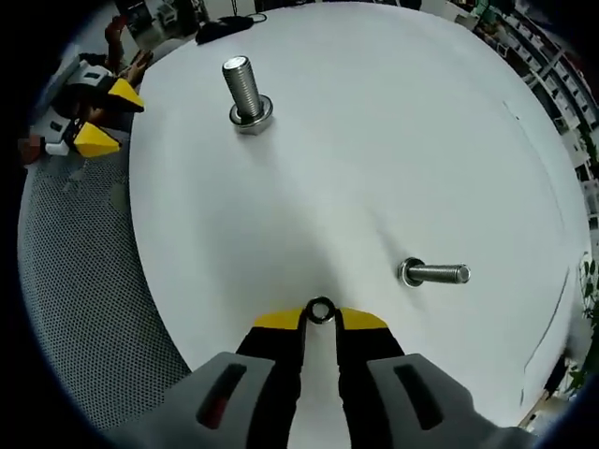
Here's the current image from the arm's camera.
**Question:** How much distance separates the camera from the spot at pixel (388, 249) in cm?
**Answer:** 13.3 centimeters.

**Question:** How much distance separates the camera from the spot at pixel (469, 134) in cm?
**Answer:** 15.8 centimeters.

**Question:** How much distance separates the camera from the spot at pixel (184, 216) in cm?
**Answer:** 13.7 centimeters.

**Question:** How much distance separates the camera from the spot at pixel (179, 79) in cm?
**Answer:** 17.8 centimeters.

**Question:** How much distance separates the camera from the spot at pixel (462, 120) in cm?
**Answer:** 16.2 centimeters.

